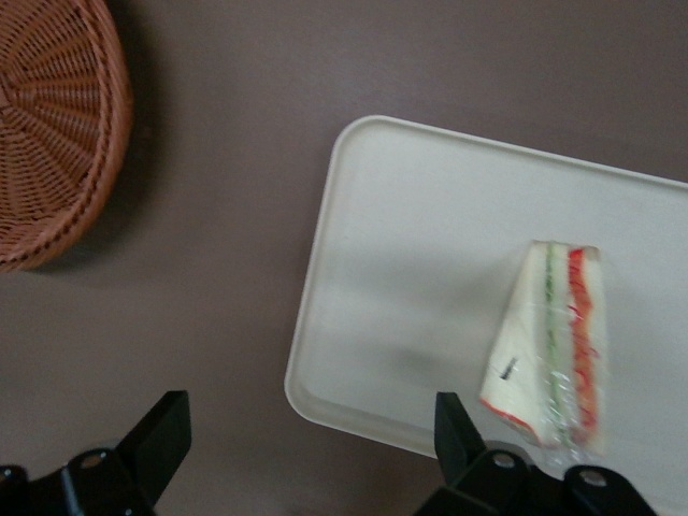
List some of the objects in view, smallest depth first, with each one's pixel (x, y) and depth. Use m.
wrapped sandwich: [546, 373], 0.260 m
white tray: [424, 234], 0.331 m
brown wicker basket: [66, 101], 0.344 m

